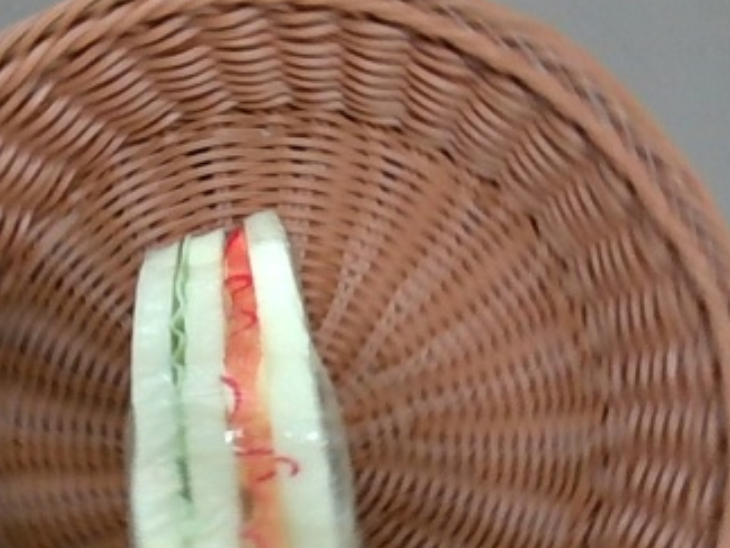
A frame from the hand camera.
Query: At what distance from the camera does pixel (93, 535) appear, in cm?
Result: 28.9 cm
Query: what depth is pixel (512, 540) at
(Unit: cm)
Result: 29.4 cm
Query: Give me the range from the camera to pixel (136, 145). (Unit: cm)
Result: 28.8 cm
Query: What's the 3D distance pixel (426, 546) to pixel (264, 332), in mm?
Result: 109 mm
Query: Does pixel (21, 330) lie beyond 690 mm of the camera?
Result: No
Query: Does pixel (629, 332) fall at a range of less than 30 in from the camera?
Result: Yes
